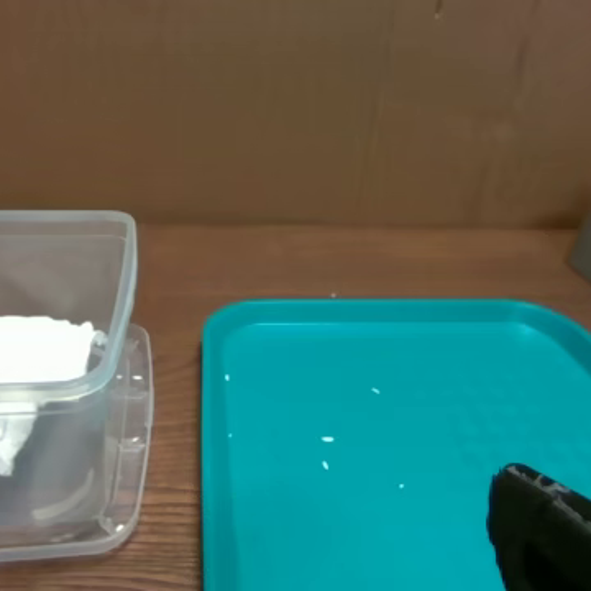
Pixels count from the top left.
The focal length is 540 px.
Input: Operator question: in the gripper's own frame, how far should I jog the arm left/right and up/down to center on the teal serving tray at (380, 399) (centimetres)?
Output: The alignment correction needed for the teal serving tray at (380, 399) in the gripper's frame is 9.5 centimetres right and 14.8 centimetres down.
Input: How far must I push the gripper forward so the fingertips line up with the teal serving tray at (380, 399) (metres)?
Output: To be level with the teal serving tray at (380, 399), the gripper must still advance 0.222 metres.
